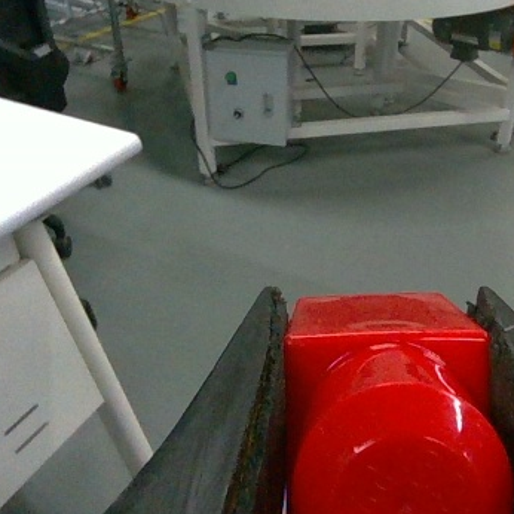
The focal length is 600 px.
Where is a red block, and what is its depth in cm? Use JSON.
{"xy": [391, 434], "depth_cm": 6.9}
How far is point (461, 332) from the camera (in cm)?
8.5
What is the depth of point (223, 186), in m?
2.049
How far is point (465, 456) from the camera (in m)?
0.066
